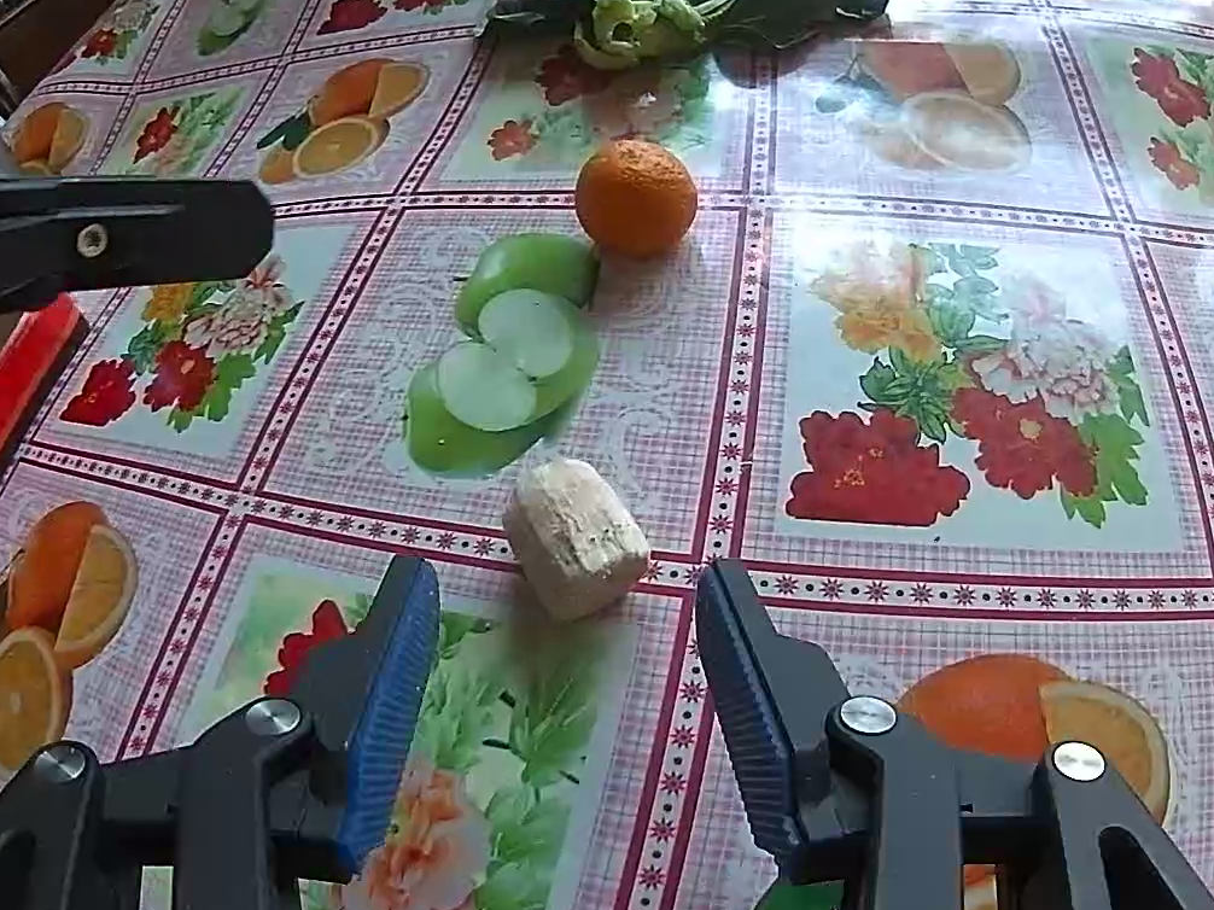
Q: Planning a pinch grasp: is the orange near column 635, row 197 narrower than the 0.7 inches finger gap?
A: No
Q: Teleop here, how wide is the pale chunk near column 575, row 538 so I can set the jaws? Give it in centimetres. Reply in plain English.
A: The estimated width of the pale chunk near column 575, row 538 is 2.5 centimetres.
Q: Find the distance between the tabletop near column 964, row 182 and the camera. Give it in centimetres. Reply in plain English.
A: Looking through the camera, the tabletop near column 964, row 182 is about 20.4 centimetres away.
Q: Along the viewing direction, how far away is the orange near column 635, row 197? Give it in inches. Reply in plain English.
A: In this image, the depth of the orange near column 635, row 197 is roughly 7.7 inches.
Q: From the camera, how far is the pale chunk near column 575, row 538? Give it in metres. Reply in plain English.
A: The pale chunk near column 575, row 538 sits 0.136 metres from the camera.
